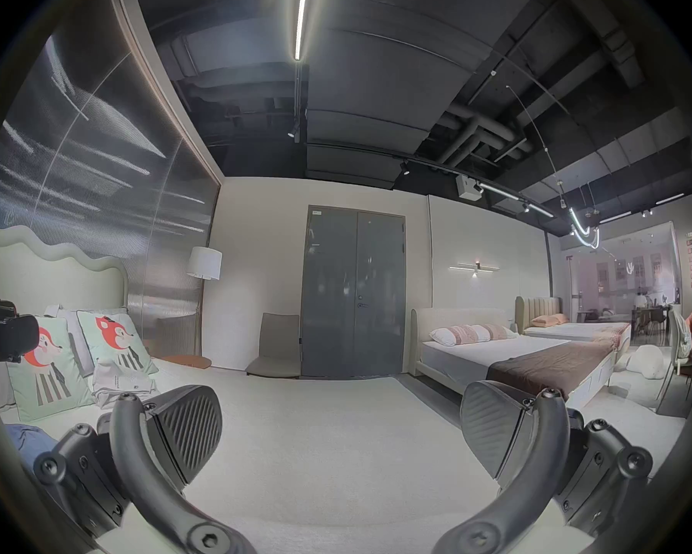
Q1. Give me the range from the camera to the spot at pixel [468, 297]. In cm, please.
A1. Depth: 316.6 centimeters.

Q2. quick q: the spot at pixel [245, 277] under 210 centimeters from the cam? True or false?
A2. false

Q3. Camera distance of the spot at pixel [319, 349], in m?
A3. I'd say 2.755 meters.

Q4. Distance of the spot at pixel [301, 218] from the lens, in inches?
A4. Roughly 114.9 inches.

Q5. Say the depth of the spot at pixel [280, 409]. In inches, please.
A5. The spot at pixel [280, 409] sits about 31.3 inches away.

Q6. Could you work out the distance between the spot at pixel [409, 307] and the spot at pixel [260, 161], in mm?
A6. About 3150 millimeters apart.

